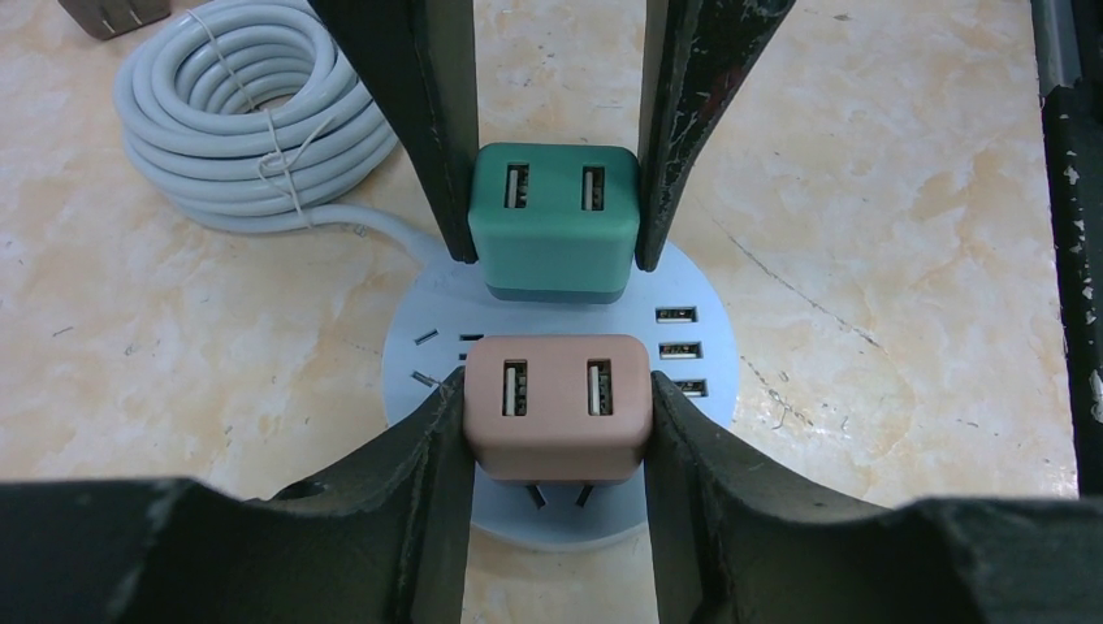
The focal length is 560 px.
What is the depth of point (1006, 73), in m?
0.249
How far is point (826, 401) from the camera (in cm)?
19.1
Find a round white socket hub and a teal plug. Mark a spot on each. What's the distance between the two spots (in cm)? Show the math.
Round white socket hub: at (667, 311), depth ≈ 17.5 cm
Teal plug: at (553, 217), depth ≈ 12.8 cm
Difference across the image ≈ 4.1 cm
Depth difference = 17.5 - 12.8 = 4.7 cm
Distance = √(difference across the image² + depth difference²) = √(4.1² + 4.7²) = 6.2 cm
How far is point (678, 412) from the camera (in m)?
0.112
